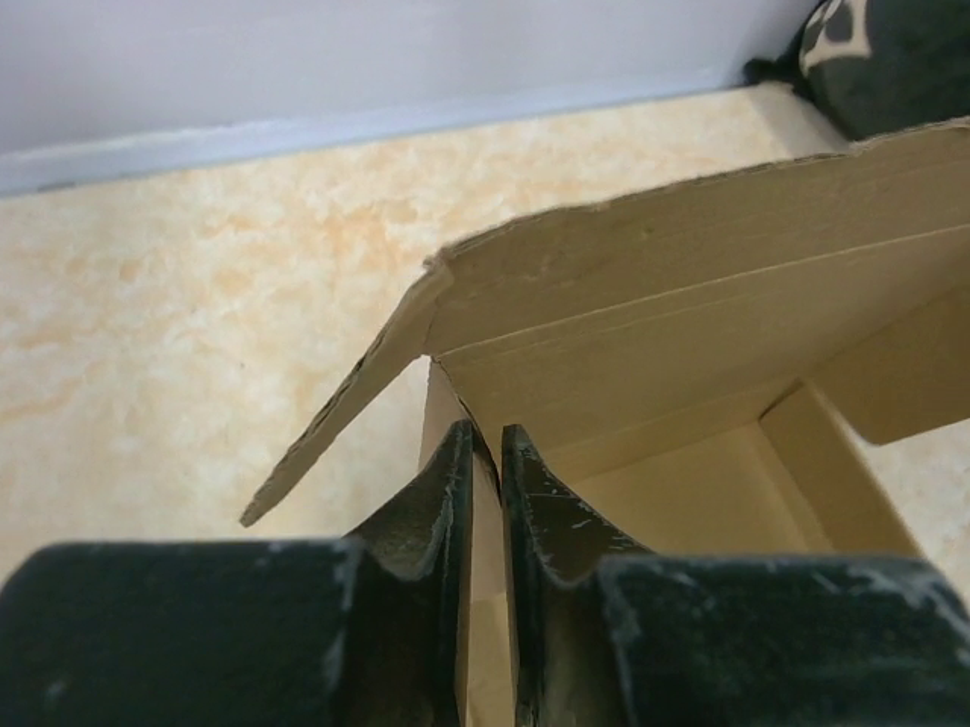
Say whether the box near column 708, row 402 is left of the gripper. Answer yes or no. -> No
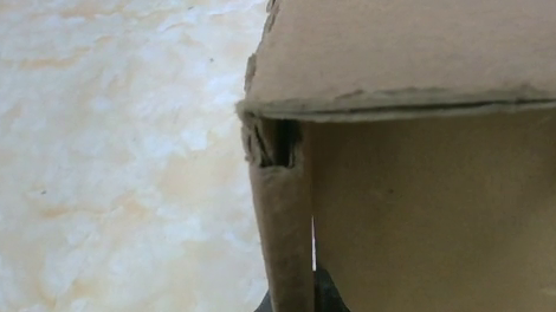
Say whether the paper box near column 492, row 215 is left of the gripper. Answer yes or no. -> No
